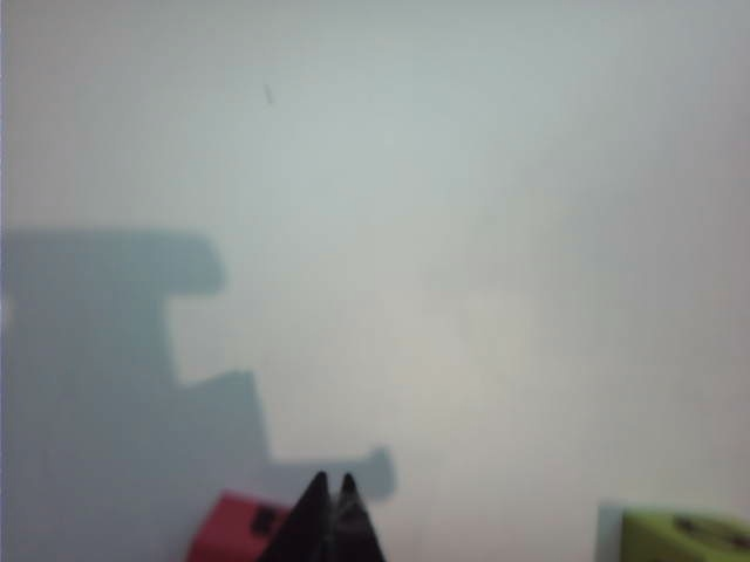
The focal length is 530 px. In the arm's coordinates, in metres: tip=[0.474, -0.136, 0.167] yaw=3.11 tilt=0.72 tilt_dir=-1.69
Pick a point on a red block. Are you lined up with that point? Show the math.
Red block: pixel (240, 526)
Where the gripper would land, going straight down: (337, 439)
Gap right in the image ≈ -0.032 m
Gap up in the image ≈ -0.027 m
Image right, in the arm's axes = (cos(yaw), sin(yaw)) = (cos(3.11), sin(3.11)) = (-1.000, 0.032)
Image up, in the arm's axes = (-sin(yaw), cos(yaw)) = (-0.032, -1.000)
Move = gap right × image right + gap up × image up = -0.032 × (-1.000, 0.032) + (-0.027) × (-0.032, -1.000) = (0.033, 0.026) m
Target = tip + move = (0.474, -0.136) + (0.033, 0.026) = (0.507, -0.110) m
Length of the move = √(0.033² + 0.026²) = 0.042 m
Lined up (within 0.02 m)? 0.042 ≥ 0.02, so no
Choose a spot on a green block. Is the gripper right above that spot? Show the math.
Green block: pixel (654, 535)
Where the gripper would land, going straight down: (337, 439)
Gap right in the image ≈ 0.120 m
Gap up in the image ≈ -0.031 m
Image right, in the arm's axes = (cos(yaw), sin(yaw)) = (cos(3.11), sin(3.11)) = (-1.000, 0.032)
Image up, in the arm's axes = (-sin(yaw), cos(yaw)) = (-0.032, -1.000)
Move = gap right × image right + gap up × image up = 0.120 × (-1.000, 0.032) + (-0.031) × (-0.032, -1.000) = (-0.119, 0.035) m
Target = tip + move = (0.474, -0.136) + (-0.119, 0.035) = (0.355, -0.101) m
Length of the move = √((-0.119)² + 0.035²) = 0.124 m
Lined up (within 0.02 m)? 0.124 ≥ 0.02, so no
